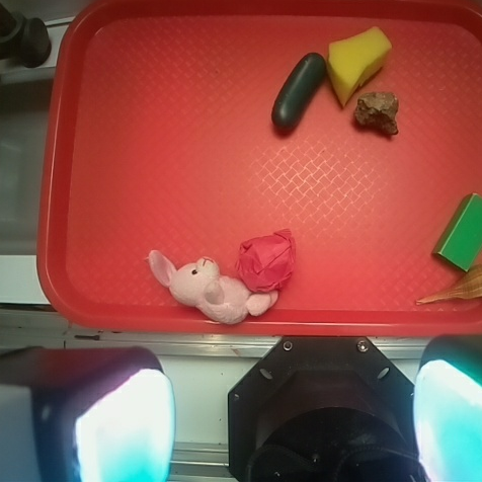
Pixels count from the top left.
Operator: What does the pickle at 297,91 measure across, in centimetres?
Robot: About 2.7 cm.
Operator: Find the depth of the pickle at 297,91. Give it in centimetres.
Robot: About 27.4 cm.
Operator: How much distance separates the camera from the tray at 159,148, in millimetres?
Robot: About 289 mm.
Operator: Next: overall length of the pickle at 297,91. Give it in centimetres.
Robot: About 7.4 cm.
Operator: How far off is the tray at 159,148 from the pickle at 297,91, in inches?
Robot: About 5.0 in.
